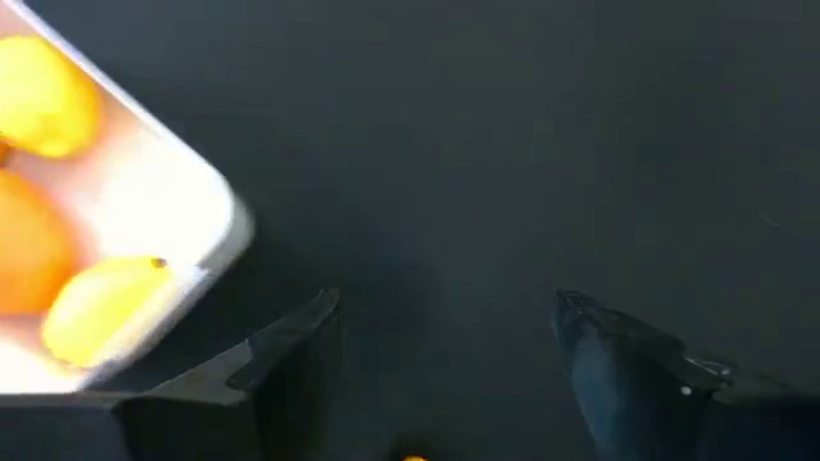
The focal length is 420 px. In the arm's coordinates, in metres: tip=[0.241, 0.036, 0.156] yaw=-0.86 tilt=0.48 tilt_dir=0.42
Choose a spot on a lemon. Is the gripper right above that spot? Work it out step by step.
Lemon: at (49, 95)
Spot straight below the gripper: (392, 290)
Gap right in the picture ≈ -0.186 m
Gap up in the picture ≈ 0.103 m
Picture right, in the arm's axes = (cos(yaw), sin(yaw)) = (cos(-0.86), sin(-0.86)) = (0.652, -0.758)
Picture up, in the arm's axes = (-sin(yaw), cos(yaw)) = (0.758, 0.652)
Move = gap right × picture right + gap up × picture up = -0.186 × (0.652, -0.758) + 0.103 × (0.758, 0.652) = (-0.043, 0.208) m
New position = tip + move = (0.241, 0.036) + (-0.043, 0.208) = (0.198, 0.244) m
Length of the move = √((-0.043)² + 0.208²) = 0.212 m
Lined up (within 0.02 m)? 0.212 ≥ 0.02, so no
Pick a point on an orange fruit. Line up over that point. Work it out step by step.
Orange fruit: at (39, 250)
Spot straight below the gripper: (392, 290)
Gap right in the picture ≈ -0.190 m
Gap up in the picture ≈ 0.023 m
Picture right, in the arm's axes = (cos(yaw), sin(yaw)) = (cos(-0.86), sin(-0.86)) = (0.652, -0.758)
Picture up, in the arm's axes = (-sin(yaw), cos(yaw)) = (0.758, 0.652)
Move = gap right × picture right + gap up × picture up = -0.190 × (0.652, -0.758) + 0.023 × (0.758, 0.652) = (-0.106, 0.159) m
New position = tip + move = (0.241, 0.036) + (-0.106, 0.159) = (0.135, 0.195) m
Length of the move = √((-0.106)² + 0.159²) = 0.191 m
Lined up before the move (within 0.02 m)? 0.191 ≥ 0.02, so no
